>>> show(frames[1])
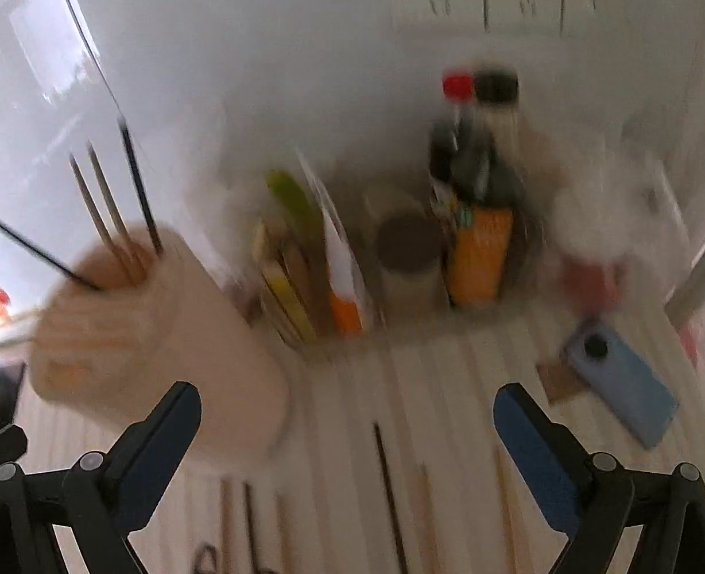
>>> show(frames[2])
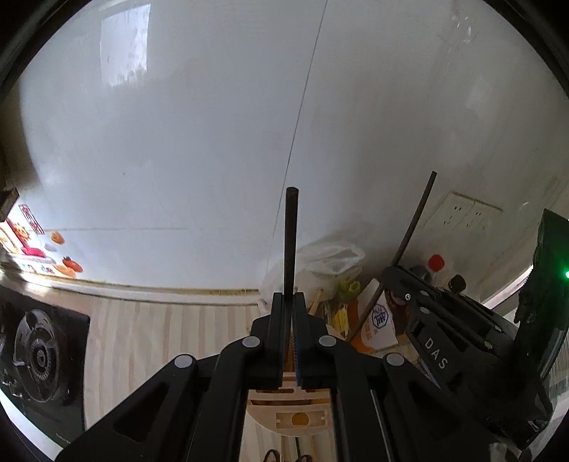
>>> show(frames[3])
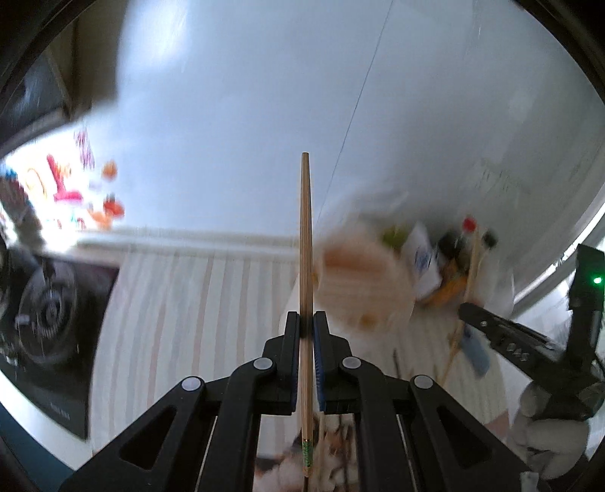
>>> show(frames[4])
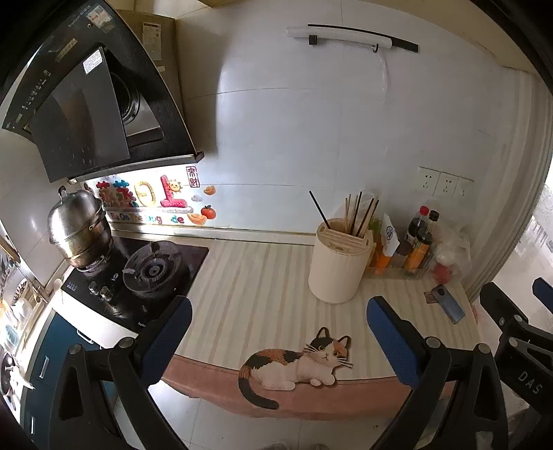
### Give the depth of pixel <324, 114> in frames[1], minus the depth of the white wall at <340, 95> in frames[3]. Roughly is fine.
5 cm

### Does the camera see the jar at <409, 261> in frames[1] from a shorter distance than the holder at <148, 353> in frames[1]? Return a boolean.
false

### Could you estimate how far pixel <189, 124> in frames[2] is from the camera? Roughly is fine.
17 cm

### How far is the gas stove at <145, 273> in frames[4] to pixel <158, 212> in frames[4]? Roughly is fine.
27 cm

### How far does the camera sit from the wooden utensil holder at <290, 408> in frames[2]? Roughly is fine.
19 cm

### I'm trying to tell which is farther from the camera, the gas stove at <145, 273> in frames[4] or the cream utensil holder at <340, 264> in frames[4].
the gas stove

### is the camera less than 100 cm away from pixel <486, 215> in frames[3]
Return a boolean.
true

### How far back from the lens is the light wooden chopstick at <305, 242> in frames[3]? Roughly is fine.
13 cm

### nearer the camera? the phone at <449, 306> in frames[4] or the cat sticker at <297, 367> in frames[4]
the cat sticker

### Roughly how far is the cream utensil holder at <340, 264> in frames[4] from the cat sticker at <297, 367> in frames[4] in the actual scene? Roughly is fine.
27 cm

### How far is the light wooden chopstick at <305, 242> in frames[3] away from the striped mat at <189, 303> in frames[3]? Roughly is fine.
37 cm

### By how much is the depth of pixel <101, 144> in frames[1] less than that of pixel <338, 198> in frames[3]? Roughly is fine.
15 cm

